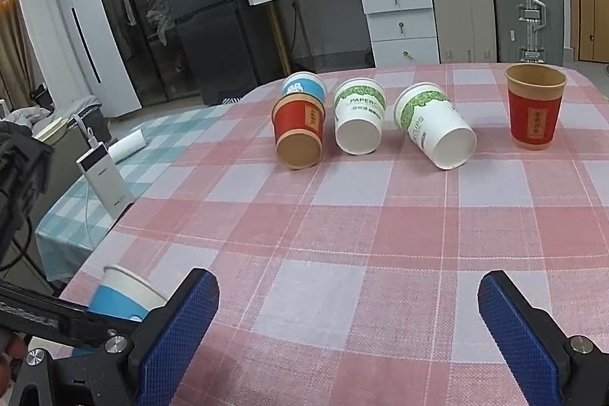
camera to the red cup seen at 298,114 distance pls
39.5 centimeters.
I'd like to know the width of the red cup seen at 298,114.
5.9 centimeters.
